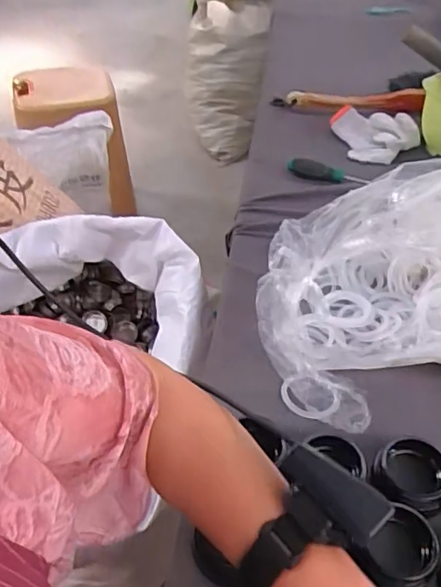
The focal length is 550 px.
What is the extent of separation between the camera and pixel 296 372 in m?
0.56

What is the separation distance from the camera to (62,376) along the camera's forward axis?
1.101 feet

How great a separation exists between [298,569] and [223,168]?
206.0cm

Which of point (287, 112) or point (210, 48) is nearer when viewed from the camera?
point (287, 112)

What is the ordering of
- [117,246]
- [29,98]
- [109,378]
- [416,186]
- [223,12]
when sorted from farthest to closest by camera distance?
[223,12]
[29,98]
[117,246]
[416,186]
[109,378]

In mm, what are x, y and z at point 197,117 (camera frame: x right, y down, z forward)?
(-101, -772, 2448)

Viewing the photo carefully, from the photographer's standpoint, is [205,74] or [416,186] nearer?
[416,186]

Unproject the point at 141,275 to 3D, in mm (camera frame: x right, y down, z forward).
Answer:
(-116, -26, 813)

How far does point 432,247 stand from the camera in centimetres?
49.6

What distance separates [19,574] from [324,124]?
36.17 inches

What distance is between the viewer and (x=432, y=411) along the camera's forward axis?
54.7cm

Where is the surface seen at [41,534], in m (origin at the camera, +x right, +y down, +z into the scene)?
(-0.106, 0.143, 0.323)

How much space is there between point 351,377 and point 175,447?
0.25 m

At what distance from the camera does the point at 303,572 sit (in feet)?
1.06

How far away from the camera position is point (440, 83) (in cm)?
89.0

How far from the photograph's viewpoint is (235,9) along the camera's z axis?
224.8 cm

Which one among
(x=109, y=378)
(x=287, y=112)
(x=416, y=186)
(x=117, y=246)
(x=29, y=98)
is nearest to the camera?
(x=109, y=378)

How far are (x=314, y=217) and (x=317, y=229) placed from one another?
1.8 cm

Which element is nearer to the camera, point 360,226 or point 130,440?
point 130,440

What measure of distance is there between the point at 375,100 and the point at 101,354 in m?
0.88

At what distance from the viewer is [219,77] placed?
7.793 feet

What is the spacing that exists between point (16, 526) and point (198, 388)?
6.34 inches

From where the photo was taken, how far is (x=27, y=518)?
31.9 centimetres
